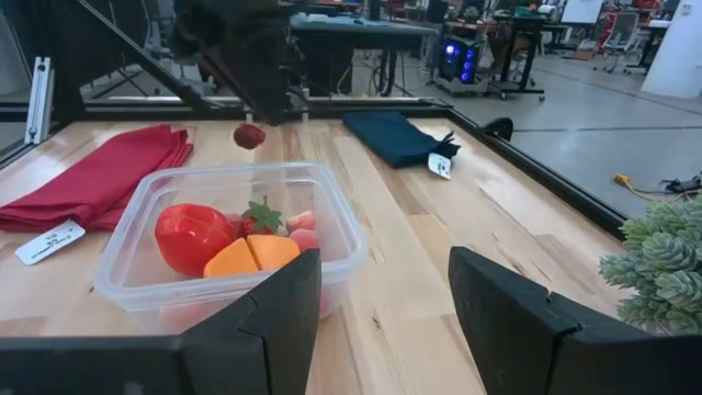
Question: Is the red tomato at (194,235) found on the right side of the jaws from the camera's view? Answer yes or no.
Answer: no

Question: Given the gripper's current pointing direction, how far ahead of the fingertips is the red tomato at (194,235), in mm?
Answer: 160 mm

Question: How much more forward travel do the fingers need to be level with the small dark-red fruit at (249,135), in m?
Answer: 0.18 m

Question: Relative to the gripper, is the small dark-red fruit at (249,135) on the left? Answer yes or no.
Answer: yes

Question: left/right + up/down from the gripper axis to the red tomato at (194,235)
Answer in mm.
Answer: left: 137 mm and down: 71 mm

